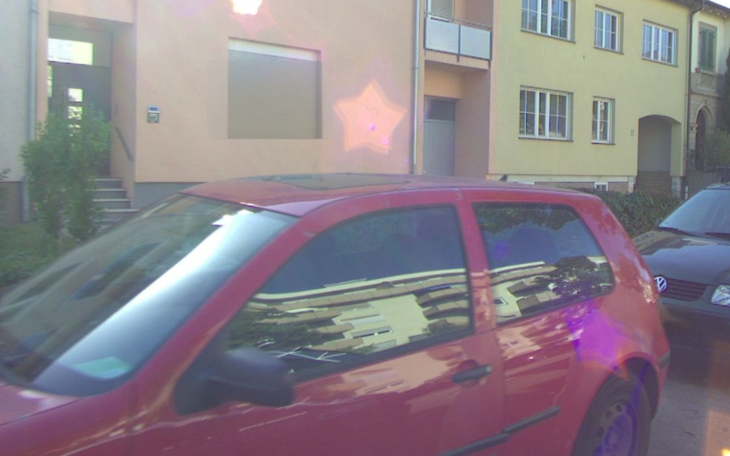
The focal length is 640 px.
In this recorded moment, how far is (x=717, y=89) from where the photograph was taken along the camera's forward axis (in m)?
25.3

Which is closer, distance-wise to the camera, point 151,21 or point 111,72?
point 151,21

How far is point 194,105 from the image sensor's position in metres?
13.2

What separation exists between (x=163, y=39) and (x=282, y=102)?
9.43ft

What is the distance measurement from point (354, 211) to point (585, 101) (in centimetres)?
1988

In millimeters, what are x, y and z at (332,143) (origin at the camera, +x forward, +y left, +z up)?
(15049, 730, 1907)

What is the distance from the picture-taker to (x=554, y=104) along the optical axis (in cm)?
1977

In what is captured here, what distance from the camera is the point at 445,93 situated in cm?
1838

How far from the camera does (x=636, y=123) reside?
2207 centimetres

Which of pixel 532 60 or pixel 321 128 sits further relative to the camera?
pixel 532 60

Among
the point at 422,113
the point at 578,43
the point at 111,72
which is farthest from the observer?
the point at 578,43

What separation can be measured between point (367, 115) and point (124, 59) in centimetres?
540

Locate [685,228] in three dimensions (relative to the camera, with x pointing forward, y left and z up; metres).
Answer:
(5.33, -2.76, -0.01)

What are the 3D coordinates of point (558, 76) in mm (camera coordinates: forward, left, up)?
(19434, -6063, 4544)

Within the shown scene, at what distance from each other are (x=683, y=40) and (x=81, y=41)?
20896mm

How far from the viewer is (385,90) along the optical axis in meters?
15.8

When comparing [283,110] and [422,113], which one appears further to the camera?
[422,113]

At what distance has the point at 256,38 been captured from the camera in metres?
13.8

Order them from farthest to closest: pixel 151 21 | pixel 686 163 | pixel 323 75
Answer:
1. pixel 686 163
2. pixel 323 75
3. pixel 151 21

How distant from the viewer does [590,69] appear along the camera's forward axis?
20278mm

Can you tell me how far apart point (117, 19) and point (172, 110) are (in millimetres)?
1878

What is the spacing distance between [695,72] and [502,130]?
1168cm

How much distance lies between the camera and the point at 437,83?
18176mm
